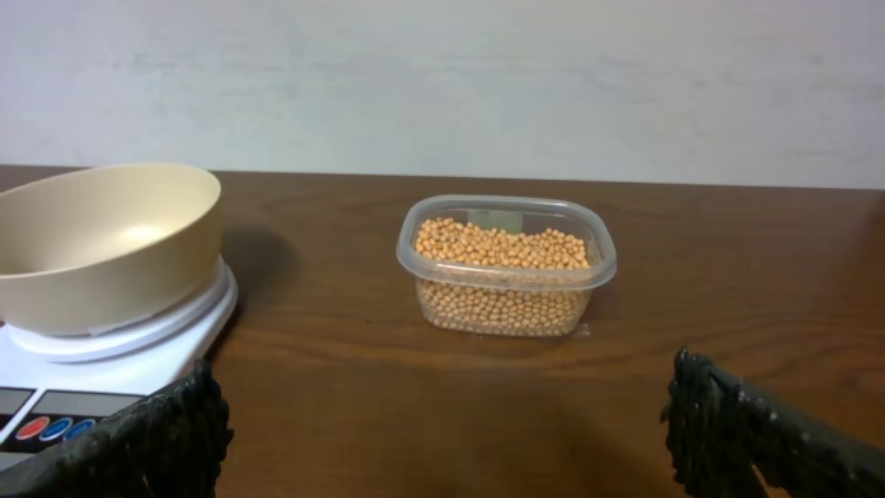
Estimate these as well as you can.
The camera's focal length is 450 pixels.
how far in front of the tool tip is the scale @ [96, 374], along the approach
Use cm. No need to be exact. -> 15
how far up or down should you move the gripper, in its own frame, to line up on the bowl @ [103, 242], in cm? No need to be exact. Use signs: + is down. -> 8
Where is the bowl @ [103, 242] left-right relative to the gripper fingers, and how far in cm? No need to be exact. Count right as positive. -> -28
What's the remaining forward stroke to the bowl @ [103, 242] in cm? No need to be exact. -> 26
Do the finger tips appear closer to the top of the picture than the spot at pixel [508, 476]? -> yes
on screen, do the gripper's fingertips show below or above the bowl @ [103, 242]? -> below
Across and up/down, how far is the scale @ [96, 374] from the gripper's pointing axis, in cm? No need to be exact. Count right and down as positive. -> (-22, 12)
